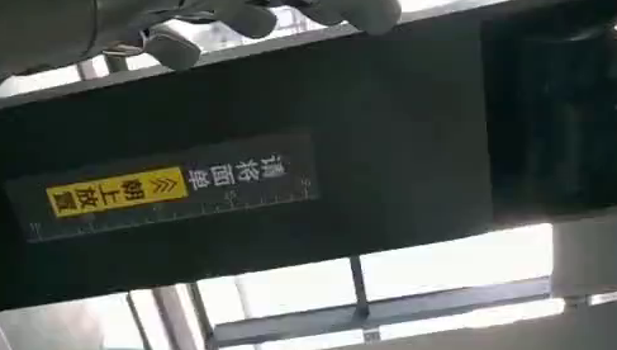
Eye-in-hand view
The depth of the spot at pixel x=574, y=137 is 345 mm.
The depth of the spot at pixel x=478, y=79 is 332 mm.
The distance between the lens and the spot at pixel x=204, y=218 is 364 mm.
